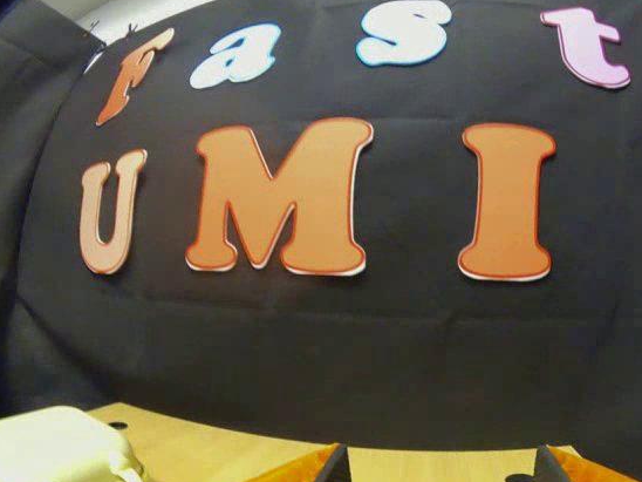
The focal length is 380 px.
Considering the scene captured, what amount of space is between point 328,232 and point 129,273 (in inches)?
19.16

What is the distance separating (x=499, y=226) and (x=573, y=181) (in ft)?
0.588

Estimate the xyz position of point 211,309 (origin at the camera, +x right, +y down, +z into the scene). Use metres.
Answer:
(-0.222, 0.140, 0.710)

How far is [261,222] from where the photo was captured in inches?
27.13

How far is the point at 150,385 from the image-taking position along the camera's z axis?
74.9 centimetres

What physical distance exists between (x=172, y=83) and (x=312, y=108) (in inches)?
17.63

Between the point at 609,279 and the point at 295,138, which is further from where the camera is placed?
the point at 295,138

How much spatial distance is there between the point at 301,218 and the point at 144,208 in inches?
15.70

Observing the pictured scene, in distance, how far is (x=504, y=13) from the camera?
64.4 centimetres

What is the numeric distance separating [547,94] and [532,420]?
28.60 inches

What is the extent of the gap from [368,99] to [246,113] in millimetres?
259

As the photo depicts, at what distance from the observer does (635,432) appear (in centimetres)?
43.1

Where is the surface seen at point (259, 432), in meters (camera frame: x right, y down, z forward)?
(-0.156, 0.427, 0.677)

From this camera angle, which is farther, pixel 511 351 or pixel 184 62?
pixel 184 62

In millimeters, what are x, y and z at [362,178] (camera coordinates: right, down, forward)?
(68, -123, 645)

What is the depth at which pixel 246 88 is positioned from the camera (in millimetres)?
772

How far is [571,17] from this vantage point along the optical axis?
597mm

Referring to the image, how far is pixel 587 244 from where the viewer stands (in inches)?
20.80

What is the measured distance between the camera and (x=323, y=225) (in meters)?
0.653

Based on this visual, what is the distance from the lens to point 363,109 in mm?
665

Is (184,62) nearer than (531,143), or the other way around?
(531,143)
